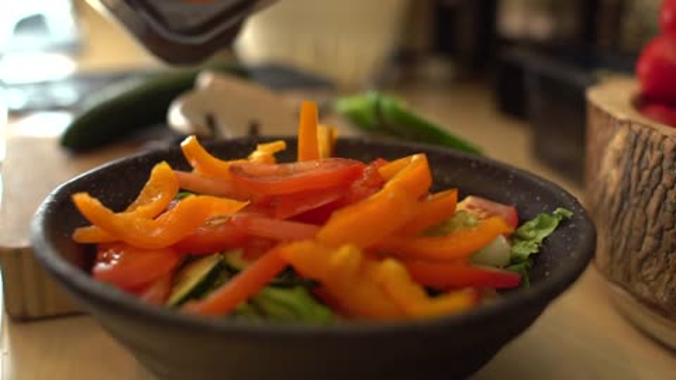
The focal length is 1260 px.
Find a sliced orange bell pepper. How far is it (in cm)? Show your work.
Pixel: (158, 225)
Opposite edges: (85, 217), (245, 204)
Size in the image = sqrt((245 - 85)^2 + (217 - 204)^2) = 161 px
True size ≈ 7.3 cm
Depth = focal length * true size / size in the image = 1260 * 7.3 / 161 = 57.1 cm
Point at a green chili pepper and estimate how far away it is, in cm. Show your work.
Pixel: (397, 121)
Opposite edges: (337, 100), (480, 151)
Size in the image = sqrt((480 - 337)^2 + (151 - 100)^2) = 152 px
True size ≈ 9.7 cm
Depth = focal length * true size / size in the image = 1260 * 9.7 / 152 = 80.4 cm
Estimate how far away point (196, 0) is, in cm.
78.0
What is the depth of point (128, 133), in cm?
86.8
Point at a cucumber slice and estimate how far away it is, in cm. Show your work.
Pixel: (196, 279)
Opposite edges: (166, 303), (221, 255)
Size in the image = sqrt((221 - 166)^2 + (303 - 255)^2) = 73 px
True size ≈ 3.2 cm
Depth = focal length * true size / size in the image = 1260 * 3.2 / 73 = 55.2 cm
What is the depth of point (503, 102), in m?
1.076
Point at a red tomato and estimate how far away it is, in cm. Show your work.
Pixel: (295, 175)
Opposite edges: (233, 179), (362, 171)
Size in the image = sqrt((362 - 233)^2 + (179 - 171)^2) = 129 px
True size ≈ 6.0 cm
Depth = focal length * true size / size in the image = 1260 * 6.0 / 129 = 58.6 cm
